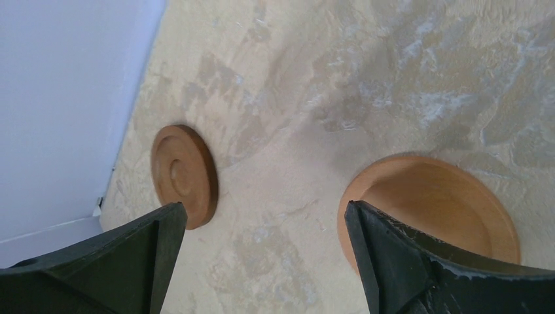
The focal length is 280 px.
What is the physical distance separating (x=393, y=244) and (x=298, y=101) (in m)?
0.120

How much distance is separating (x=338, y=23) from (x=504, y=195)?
123 millimetres

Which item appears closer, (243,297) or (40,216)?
(243,297)

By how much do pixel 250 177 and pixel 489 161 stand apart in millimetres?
162

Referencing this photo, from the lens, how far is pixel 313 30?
174mm

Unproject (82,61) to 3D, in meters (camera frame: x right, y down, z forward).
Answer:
(-0.217, -0.107, 0.303)

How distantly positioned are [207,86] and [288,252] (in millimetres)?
157

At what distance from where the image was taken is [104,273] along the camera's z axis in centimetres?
8.0

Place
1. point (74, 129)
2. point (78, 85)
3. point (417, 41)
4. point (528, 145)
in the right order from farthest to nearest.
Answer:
point (74, 129) > point (78, 85) > point (417, 41) > point (528, 145)

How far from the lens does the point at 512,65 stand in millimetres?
118

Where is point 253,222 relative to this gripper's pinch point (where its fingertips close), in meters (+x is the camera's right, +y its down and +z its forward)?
(-0.016, 0.029, 0.092)

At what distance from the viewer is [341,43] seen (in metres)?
0.164

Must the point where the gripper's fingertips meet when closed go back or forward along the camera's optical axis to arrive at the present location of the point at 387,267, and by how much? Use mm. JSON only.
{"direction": "back", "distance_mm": 48}

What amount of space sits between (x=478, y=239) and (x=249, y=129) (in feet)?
0.537

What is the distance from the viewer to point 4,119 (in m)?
0.305

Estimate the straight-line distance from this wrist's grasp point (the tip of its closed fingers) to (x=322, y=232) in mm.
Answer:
66

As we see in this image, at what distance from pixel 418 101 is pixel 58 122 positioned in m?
0.403

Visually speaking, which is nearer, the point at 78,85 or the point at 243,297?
the point at 243,297

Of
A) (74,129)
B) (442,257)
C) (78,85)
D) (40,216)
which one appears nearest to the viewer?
(442,257)

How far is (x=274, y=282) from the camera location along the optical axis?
0.779 ft

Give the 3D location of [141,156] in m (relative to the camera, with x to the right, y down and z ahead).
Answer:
(-0.180, -0.004, 0.358)

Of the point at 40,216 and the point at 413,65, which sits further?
the point at 40,216

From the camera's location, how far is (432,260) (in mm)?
71

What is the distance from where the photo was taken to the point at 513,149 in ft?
0.401

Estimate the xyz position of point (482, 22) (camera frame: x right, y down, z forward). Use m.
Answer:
(0.088, -0.060, 0.122)

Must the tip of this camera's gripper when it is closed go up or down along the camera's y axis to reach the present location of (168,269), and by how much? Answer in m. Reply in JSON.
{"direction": "down", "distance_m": 0.024}

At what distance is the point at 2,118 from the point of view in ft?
0.997
